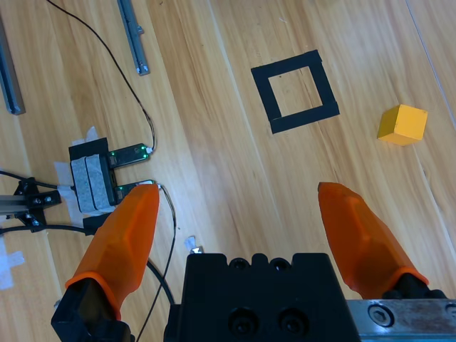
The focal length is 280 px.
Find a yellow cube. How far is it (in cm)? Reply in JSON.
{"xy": [402, 124], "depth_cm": 35.9}
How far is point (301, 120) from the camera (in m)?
0.40
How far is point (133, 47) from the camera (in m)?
0.39
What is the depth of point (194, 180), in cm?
39.2
